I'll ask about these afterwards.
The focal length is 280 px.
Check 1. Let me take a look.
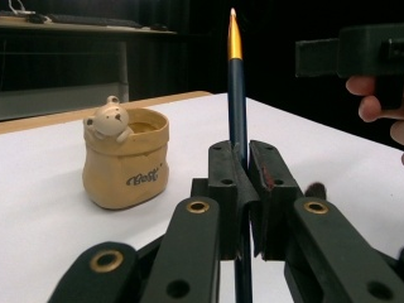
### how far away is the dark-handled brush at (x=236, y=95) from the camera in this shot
around 10.2cm

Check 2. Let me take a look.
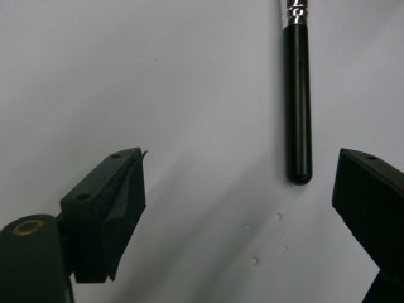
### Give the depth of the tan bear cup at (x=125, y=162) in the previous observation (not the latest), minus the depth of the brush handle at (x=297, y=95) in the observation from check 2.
11.5cm

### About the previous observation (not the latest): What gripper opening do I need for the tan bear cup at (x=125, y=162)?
around 7.2cm

